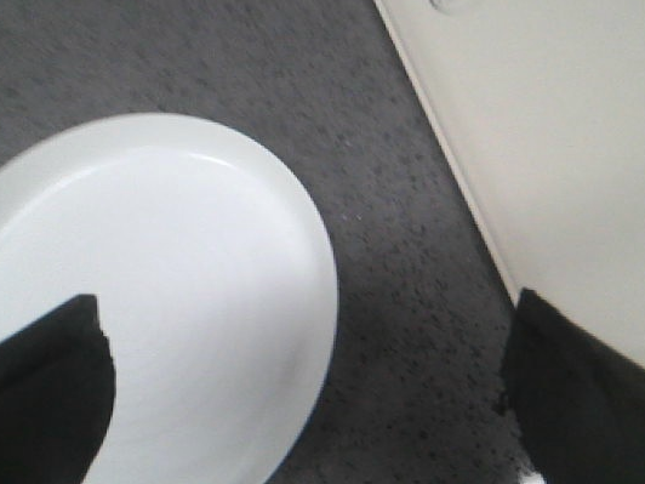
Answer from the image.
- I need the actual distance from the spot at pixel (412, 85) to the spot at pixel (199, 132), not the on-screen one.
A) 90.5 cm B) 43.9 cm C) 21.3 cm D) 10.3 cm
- D
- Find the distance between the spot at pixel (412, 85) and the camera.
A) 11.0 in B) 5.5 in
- A
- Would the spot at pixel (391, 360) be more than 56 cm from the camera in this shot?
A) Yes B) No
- B
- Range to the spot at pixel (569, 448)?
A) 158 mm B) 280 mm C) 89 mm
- C
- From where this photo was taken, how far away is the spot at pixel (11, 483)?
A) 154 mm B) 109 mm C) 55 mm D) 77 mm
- D
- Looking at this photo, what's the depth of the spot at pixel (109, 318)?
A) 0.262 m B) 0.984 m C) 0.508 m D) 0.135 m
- A
